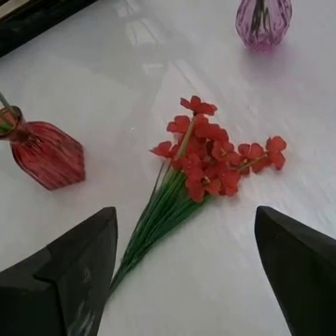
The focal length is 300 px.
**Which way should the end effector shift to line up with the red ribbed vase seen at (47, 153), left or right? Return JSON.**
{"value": "left"}

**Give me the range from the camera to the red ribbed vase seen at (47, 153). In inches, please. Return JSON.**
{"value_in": 13.0}

